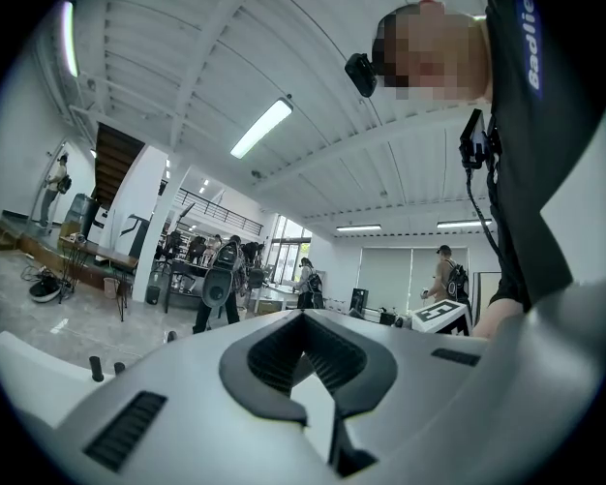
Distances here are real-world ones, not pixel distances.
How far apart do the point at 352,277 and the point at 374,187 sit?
3.441 metres

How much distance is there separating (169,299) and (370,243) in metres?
5.704

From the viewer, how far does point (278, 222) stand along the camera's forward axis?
6250mm

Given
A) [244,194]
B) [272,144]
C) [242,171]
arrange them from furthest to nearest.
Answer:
[244,194] > [242,171] > [272,144]

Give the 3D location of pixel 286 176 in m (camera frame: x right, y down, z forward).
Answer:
(-0.296, -1.156, 2.412)

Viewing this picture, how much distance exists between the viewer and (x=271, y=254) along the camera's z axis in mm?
6564

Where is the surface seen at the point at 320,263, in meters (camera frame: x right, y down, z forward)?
(0.727, 0.868, 5.859)

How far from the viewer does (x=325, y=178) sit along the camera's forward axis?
2.548 m

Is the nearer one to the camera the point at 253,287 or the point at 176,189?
the point at 176,189

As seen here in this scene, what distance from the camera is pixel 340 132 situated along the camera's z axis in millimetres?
1550

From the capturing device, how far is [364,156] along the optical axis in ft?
6.034

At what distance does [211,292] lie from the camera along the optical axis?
4.819ft

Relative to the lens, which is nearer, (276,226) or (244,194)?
(244,194)

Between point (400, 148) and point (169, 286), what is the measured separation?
4.003 meters

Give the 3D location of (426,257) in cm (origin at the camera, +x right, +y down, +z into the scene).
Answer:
(382.4, 46.5, 374.3)

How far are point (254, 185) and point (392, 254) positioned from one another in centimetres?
466.2

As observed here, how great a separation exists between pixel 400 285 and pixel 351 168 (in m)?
3.955

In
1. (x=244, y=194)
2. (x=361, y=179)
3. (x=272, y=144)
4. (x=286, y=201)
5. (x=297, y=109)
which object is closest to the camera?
(x=297, y=109)

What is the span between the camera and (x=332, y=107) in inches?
49.45

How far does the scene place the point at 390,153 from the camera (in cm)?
162.5

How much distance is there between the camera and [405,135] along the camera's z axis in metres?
1.183

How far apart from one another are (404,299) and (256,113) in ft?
18.683
